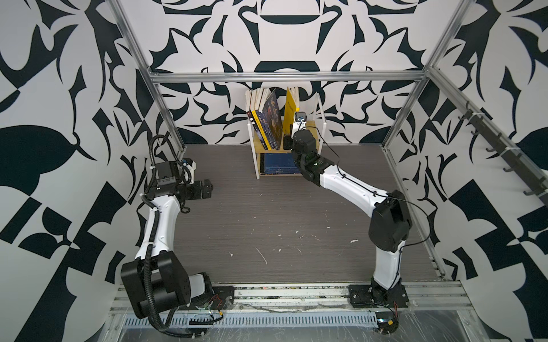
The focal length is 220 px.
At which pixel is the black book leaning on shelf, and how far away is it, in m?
(255, 124), 0.825 m
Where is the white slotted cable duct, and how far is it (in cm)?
(221, 319), 71.2 cm
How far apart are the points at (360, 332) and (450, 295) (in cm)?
36.9
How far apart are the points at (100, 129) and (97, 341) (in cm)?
67.6
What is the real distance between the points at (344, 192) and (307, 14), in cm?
66.5
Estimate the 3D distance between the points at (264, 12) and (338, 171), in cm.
63.9
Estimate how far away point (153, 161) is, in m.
0.64
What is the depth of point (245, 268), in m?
0.82
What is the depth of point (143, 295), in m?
0.41
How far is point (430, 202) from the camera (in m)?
0.94
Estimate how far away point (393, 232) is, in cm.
50.5
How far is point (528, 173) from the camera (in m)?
0.55
